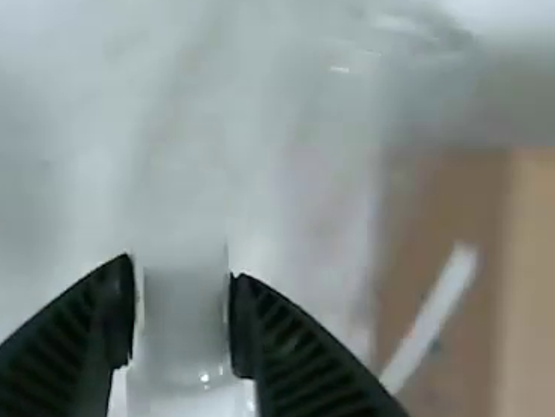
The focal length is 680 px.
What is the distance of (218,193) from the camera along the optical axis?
0.178 metres

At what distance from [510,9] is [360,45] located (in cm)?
5.1

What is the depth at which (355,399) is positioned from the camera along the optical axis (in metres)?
0.103

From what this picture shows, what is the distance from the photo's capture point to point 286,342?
0.384ft

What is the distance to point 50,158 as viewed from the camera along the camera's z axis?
0.162 metres

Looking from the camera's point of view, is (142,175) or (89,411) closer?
(89,411)

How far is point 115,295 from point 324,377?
4.3cm

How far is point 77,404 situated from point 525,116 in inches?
6.51

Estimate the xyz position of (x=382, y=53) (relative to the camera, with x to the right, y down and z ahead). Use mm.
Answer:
(29, -44, 196)

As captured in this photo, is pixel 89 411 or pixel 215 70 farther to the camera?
pixel 215 70

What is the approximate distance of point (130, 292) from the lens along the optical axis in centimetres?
13.3

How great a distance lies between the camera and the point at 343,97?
0.629 feet

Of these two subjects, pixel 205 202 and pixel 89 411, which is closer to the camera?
pixel 89 411

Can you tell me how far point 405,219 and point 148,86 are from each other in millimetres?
82

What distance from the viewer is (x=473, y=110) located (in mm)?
207

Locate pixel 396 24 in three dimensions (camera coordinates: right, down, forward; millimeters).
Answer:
(33, -52, 197)

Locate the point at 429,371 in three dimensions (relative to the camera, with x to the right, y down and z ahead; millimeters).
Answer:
(43, 47, 200)

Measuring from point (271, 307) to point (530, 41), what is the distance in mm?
134

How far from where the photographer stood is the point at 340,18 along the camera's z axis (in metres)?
0.191

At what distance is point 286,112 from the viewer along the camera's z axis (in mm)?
185
